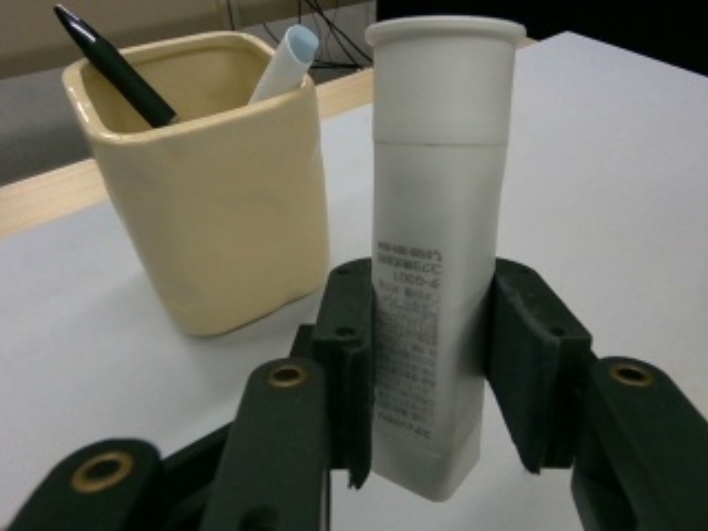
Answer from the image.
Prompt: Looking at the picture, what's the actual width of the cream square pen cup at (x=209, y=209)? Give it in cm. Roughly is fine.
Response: ~8 centimeters.

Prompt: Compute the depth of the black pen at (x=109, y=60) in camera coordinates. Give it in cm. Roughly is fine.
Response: ~19 centimeters.

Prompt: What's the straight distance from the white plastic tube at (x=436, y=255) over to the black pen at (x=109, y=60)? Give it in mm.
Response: ~181 millimeters.

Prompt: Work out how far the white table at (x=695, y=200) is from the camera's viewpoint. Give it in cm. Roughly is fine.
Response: ~34 centimeters.

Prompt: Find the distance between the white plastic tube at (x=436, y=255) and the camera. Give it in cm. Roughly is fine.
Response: ~9 centimeters.

